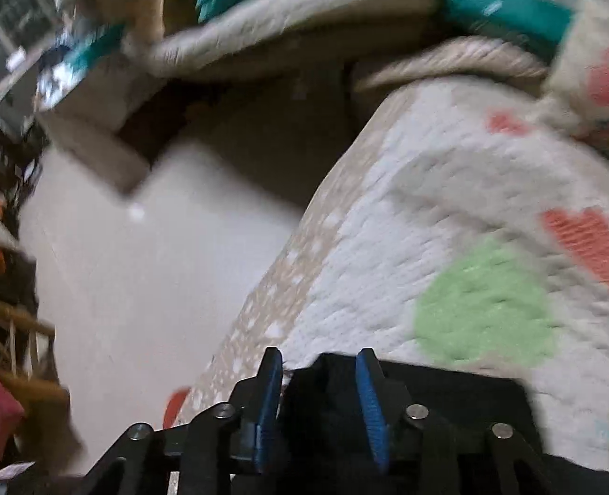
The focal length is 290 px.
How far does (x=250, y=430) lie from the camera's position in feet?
0.217

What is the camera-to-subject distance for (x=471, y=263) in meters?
0.158

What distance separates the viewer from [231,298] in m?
0.592

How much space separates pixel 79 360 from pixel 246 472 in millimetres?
896

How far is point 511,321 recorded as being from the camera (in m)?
0.135

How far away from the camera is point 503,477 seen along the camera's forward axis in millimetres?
38

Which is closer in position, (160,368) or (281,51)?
(281,51)

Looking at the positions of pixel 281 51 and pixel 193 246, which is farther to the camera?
pixel 193 246

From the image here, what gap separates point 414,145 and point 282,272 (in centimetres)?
14.7

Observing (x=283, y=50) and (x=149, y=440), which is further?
(x=283, y=50)

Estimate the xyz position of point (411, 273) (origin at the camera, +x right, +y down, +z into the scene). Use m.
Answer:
(0.065, 0.015, 0.166)

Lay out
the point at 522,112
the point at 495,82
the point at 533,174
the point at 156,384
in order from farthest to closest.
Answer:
1. the point at 156,384
2. the point at 495,82
3. the point at 522,112
4. the point at 533,174

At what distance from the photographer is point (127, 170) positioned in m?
0.842

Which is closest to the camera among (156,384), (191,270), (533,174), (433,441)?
(433,441)

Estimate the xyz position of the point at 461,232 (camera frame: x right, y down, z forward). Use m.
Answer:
(0.101, -0.012, 0.168)

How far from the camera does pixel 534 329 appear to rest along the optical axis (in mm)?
129

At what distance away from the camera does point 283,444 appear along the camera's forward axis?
126mm

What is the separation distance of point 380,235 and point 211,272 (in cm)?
52.2

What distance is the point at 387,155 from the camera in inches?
8.63

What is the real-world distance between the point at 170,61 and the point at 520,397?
0.613 meters

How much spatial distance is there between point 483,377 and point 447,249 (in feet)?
0.268

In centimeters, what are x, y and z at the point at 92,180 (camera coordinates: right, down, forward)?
(-93.8, -32.5, 100.8)

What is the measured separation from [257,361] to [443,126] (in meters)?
0.238
